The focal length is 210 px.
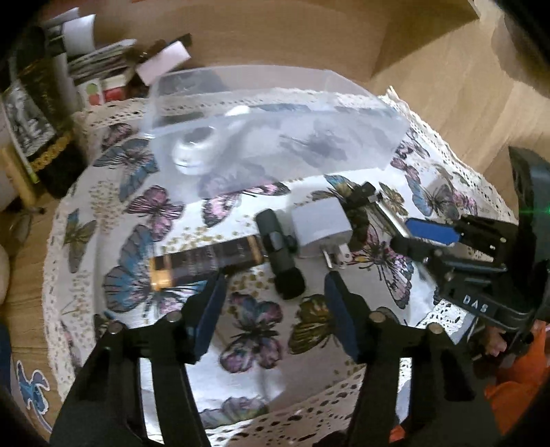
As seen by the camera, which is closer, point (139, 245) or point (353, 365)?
point (353, 365)

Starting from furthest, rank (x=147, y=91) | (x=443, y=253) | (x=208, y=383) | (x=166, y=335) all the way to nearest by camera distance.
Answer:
(x=147, y=91) > (x=443, y=253) > (x=208, y=383) > (x=166, y=335)

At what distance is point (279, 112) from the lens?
0.422 ft

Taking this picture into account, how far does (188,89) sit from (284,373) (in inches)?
12.08

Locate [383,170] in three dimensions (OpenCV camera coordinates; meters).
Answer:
(0.137, -0.066, 0.238)

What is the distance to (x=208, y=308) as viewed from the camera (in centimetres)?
8.2

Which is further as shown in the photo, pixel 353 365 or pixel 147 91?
pixel 147 91

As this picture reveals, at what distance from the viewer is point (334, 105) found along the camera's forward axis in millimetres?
289

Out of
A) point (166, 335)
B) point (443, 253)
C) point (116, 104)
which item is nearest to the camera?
point (166, 335)

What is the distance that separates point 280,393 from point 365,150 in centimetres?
22.7

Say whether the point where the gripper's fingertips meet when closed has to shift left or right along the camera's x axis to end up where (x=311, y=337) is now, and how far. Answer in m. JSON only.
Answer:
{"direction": "right", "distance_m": 0.023}

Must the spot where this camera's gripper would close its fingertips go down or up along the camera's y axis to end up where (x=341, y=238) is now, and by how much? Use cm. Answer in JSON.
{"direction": "up", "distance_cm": 2.4}

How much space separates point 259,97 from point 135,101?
188 mm

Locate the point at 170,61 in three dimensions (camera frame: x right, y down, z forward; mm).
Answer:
(-139, -214, 194)

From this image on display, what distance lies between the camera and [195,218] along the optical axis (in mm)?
156

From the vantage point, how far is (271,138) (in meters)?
0.145

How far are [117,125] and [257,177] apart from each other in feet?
0.665

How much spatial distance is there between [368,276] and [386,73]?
1.573 ft

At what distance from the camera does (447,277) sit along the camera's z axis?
10.4cm

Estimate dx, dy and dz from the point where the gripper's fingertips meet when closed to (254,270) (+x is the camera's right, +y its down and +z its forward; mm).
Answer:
(-14, -2, 11)

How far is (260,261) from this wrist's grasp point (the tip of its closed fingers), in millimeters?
16

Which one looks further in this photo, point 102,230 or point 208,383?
point 102,230

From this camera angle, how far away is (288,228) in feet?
0.540

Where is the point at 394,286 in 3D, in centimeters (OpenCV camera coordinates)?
(9.7, 5.2, 14.6)

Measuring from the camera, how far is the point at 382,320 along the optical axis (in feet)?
0.227

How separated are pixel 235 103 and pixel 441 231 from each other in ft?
1.026

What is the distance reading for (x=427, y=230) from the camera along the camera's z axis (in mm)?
166
